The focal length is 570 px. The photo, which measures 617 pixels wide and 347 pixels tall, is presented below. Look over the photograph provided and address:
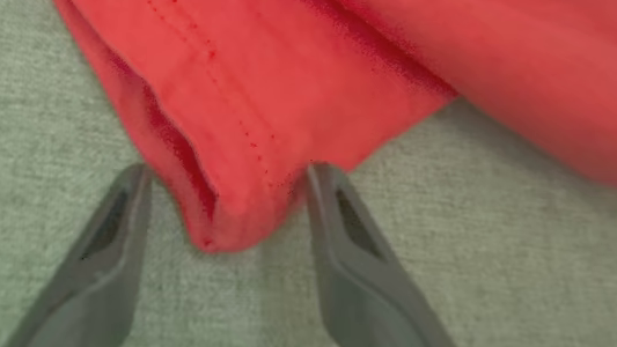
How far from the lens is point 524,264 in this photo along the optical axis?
5.36 inches

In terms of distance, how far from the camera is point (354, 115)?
0.129 m

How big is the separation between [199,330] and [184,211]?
0.072 ft

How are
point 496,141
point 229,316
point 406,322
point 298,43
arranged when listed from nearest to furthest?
point 406,322
point 229,316
point 298,43
point 496,141

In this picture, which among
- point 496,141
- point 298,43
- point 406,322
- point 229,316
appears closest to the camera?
point 406,322

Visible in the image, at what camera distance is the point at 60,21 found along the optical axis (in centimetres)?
11.0

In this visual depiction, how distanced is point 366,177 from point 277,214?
0.025 metres

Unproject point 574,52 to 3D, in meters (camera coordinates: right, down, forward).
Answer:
(0.065, -0.030, 0.149)

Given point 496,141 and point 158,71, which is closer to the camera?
point 158,71

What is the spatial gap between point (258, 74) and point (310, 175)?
0.088ft

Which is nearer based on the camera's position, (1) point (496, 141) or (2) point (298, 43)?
(2) point (298, 43)

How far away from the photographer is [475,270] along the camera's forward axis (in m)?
0.128

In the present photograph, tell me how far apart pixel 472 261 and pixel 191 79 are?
7.3 cm

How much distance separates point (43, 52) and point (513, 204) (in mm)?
112

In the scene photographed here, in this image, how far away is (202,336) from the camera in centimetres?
9.6

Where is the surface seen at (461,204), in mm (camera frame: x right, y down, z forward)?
(34, 7, 134)

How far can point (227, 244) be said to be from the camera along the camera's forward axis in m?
0.102

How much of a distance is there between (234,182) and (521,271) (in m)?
0.071

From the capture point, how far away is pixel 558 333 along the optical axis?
13.2 centimetres

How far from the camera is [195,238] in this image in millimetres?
102

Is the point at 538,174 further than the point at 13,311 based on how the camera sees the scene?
Yes

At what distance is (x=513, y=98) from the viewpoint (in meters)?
0.137

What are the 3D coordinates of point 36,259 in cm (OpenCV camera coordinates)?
(-4.5, 1.5, 8.8)
